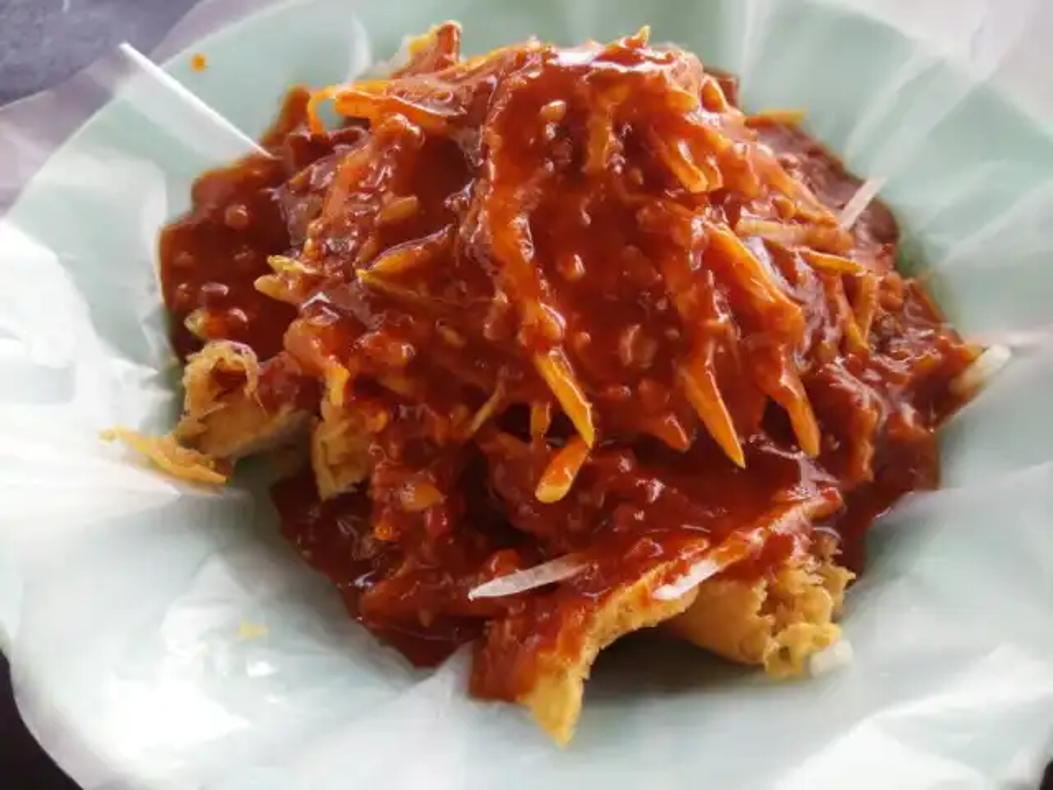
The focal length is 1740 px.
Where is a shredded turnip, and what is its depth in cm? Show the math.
Position in the image: (530, 578)
Endpoints: (468, 596), (588, 563)
Size in the image = sqrt((588 - 468)**2 + (596 - 563)**2) = 124 px
Actual size ~ 2.3 cm
Depth = focal length * actual size / size in the image = 1740 * 2.3 / 124 = 32.3 cm
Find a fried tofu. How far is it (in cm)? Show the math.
Position in the image: (570, 649)
Endpoints: (479, 695), (696, 591)
Size in the image = sqrt((696 - 479)**2 + (695 - 591)**2) = 241 px
Actual size ~ 4.4 cm
Depth = focal length * actual size / size in the image = 1740 * 4.4 / 241 = 31.8 cm
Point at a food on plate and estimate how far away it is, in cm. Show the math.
Position in the image: (560, 359)
Endpoints: (165, 254), (935, 458)
Size in the image = sqrt((935 - 165)**2 + (458 - 254)**2) = 797 px
Actual size ~ 15.2 cm
Depth = focal length * actual size / size in the image = 1740 * 15.2 / 797 = 33.2 cm
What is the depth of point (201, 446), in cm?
35.5
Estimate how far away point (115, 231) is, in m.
0.38
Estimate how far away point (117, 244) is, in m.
0.38
